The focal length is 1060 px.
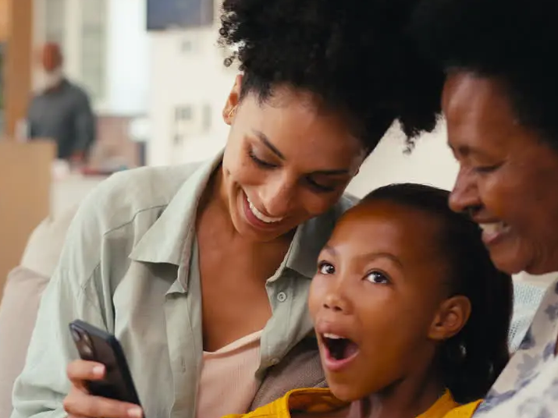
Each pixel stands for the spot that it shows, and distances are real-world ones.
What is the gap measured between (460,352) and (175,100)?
3.51m

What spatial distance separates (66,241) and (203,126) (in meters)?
3.01

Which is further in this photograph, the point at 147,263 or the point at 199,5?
the point at 199,5

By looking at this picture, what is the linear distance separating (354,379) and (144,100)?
7157 millimetres

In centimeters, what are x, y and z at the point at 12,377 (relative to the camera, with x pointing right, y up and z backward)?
(-45, -29, -178)

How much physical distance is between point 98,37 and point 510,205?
298 inches

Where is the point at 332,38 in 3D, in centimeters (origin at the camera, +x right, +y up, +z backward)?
(6, 20, -125)

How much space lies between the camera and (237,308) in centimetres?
150

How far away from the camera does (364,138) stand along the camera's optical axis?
51.8 inches

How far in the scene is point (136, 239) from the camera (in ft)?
4.88

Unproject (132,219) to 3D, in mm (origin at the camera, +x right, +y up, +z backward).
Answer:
(-210, -15, -1506)

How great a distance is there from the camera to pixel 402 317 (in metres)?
1.22

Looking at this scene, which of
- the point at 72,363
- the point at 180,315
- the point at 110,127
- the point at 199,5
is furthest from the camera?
the point at 110,127

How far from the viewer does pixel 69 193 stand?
578cm

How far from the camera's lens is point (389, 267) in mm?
1226

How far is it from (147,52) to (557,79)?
296 inches

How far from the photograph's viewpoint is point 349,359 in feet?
4.03

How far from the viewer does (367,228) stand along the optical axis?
4.13 feet

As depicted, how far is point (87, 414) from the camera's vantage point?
1.20 metres

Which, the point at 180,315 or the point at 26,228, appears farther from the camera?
the point at 26,228

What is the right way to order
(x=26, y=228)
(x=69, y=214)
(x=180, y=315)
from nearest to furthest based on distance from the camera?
(x=180, y=315), (x=69, y=214), (x=26, y=228)

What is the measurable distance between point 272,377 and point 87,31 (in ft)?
23.5

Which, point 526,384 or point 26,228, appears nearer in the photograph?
point 526,384
